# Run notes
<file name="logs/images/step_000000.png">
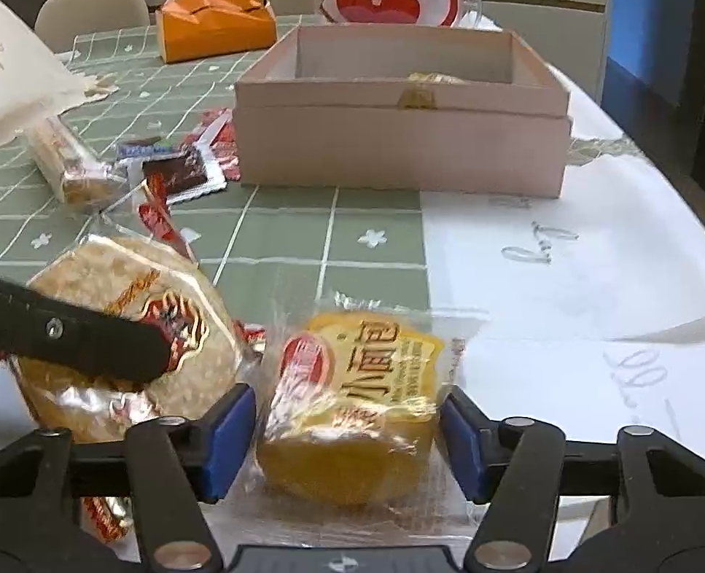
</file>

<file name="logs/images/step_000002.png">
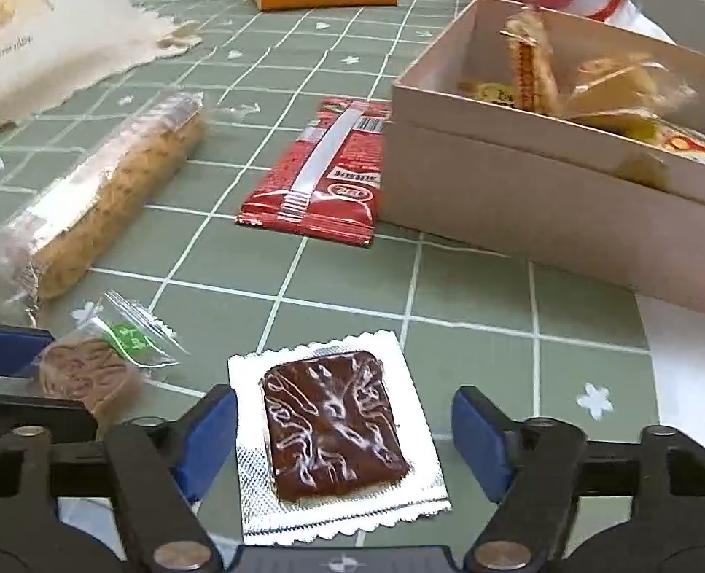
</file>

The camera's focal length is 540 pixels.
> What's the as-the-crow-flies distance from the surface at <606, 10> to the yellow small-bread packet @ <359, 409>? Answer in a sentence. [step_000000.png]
The vector from the surface at <606, 10> to the yellow small-bread packet @ <359, 409> has a length of 159.9 centimeters.
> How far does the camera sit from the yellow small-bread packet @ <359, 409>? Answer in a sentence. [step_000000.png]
The distance from the camera to the yellow small-bread packet @ <359, 409> is 12.6 centimeters.
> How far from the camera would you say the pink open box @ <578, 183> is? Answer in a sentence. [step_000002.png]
The pink open box @ <578, 183> lies at roughly 20.4 centimeters from the camera.
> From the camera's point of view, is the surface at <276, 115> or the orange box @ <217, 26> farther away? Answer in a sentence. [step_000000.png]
When the orange box @ <217, 26> and the surface at <276, 115> are compared by camera distance, the farther is the orange box @ <217, 26>.
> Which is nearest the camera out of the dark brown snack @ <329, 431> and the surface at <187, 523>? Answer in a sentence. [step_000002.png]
Comparing the dark brown snack @ <329, 431> with the surface at <187, 523>, the nearer to the camera is the surface at <187, 523>.
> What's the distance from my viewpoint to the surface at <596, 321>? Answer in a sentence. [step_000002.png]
The z-distance from the camera to the surface at <596, 321> is 20.6 centimeters.
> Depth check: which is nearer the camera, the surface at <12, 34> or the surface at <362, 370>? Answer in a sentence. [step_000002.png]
Comparing the surface at <12, 34> with the surface at <362, 370>, the nearer to the camera is the surface at <362, 370>.
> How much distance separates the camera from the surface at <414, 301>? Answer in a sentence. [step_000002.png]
The z-distance from the camera to the surface at <414, 301> is 21.4 centimeters.
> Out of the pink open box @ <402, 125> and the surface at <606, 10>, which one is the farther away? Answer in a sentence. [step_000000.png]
Of the two, the pink open box @ <402, 125> and the surface at <606, 10>, the farther is the surface at <606, 10>.
